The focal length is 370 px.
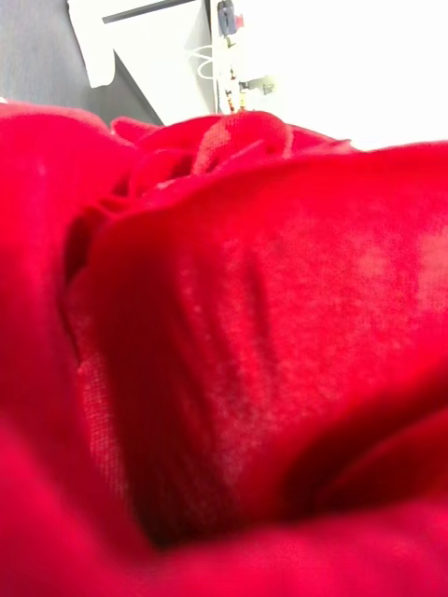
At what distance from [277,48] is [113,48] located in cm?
94.6

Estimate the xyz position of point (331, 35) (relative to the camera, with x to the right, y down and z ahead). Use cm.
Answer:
(61.9, -148.7, 204.2)

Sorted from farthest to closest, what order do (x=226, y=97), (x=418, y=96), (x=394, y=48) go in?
(x=418, y=96), (x=394, y=48), (x=226, y=97)

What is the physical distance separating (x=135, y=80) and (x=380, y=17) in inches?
56.94

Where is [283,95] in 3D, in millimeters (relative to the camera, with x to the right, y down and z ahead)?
(417, -1387, 2474)

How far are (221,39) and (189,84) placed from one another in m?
0.527

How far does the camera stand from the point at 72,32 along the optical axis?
175.3 cm

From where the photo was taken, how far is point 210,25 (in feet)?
6.328

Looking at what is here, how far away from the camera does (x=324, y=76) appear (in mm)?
2324

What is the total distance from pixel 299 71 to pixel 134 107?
107.7 centimetres

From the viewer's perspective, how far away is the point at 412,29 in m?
2.020

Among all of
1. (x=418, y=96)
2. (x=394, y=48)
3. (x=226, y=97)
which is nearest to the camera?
(x=226, y=97)

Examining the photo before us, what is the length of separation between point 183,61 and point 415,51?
1.385m

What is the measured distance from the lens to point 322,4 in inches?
73.09

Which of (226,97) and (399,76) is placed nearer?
(226,97)

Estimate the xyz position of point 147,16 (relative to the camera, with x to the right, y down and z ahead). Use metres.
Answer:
(-0.385, -1.472, 1.880)

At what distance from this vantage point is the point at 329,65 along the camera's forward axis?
2.244 meters

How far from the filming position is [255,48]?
82.74 inches

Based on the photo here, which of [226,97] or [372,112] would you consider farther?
[372,112]

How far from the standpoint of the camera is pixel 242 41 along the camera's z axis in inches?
80.71

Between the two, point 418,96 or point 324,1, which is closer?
point 324,1

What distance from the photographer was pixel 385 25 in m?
1.989

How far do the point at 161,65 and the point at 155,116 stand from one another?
1.820 ft
